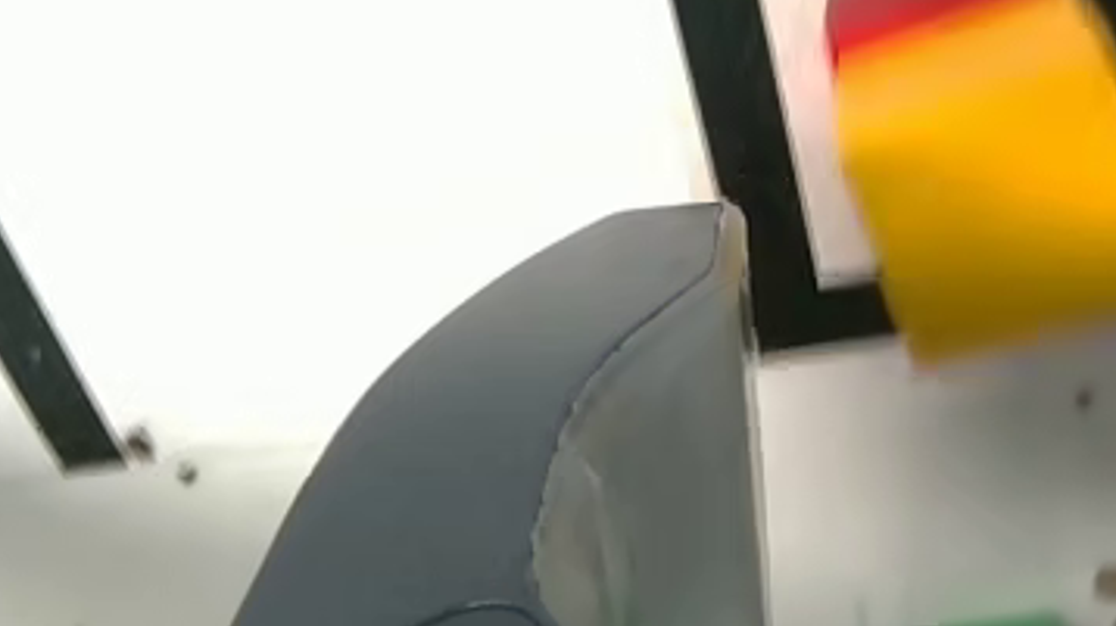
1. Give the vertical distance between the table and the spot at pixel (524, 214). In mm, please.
0 mm.
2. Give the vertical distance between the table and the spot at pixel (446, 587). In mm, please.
189 mm.
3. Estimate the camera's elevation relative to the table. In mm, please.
247 mm.
